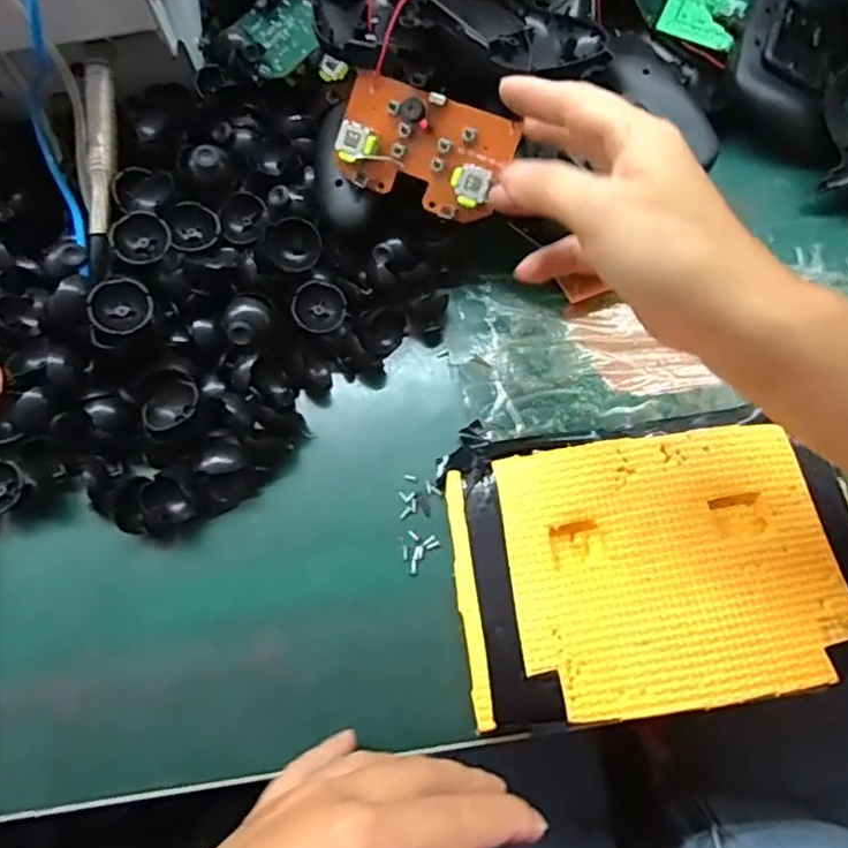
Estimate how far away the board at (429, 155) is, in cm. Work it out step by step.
Endpoints: (347, 97), (515, 157)
Physical size: about 9.2 cm
Size in the image = sqrt((515 - 347)^2 + (157 - 97)^2) = 178 px
Focal length: about 670 px
Distance = focal length * physical size / size in the image = 670 * 9.2 / 178 = 34.6 cm
